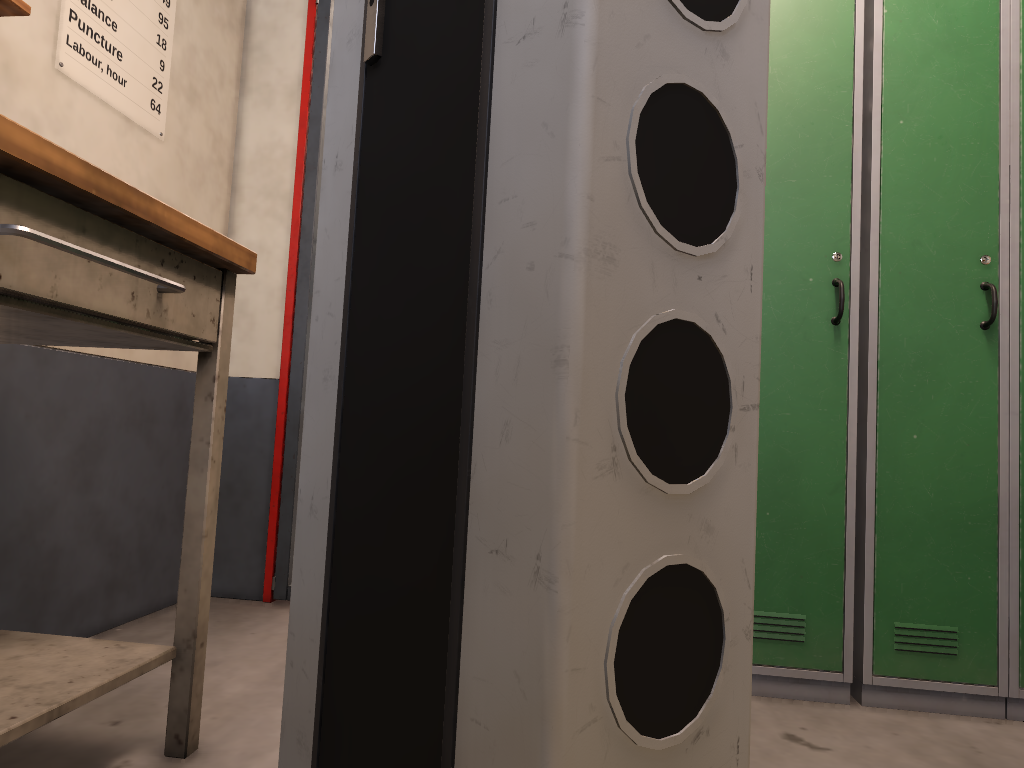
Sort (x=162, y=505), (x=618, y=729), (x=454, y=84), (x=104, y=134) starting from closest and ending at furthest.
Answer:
(x=618, y=729)
(x=454, y=84)
(x=104, y=134)
(x=162, y=505)

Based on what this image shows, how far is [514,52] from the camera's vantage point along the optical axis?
0.242 meters

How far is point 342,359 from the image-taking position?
1.072ft

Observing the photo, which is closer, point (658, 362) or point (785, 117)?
point (658, 362)

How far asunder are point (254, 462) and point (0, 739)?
145.4cm

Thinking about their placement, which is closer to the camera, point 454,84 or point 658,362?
point 658,362

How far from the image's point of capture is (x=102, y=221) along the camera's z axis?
923 mm

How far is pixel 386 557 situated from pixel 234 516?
2.172 meters

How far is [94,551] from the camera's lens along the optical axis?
5.841ft

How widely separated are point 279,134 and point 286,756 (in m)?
2.328

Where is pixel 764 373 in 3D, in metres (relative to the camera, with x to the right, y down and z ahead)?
(0.586, -0.024, 1.653)

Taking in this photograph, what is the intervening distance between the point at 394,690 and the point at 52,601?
5.778 feet

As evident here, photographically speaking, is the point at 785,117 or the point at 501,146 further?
the point at 785,117

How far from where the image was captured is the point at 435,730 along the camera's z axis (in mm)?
244

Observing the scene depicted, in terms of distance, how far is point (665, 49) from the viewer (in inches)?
9.33

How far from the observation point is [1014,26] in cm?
164.4

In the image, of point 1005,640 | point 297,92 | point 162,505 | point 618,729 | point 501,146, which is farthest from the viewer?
point 297,92

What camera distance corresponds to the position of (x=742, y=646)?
0.255 metres

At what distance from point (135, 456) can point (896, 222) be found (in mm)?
2006

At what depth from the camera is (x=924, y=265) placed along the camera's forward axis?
162.8 cm

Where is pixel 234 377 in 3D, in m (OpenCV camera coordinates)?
(-0.894, -0.021, 2.294)

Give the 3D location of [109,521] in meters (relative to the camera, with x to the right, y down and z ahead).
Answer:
(-1.035, 0.354, 1.830)

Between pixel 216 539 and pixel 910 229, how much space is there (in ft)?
6.994
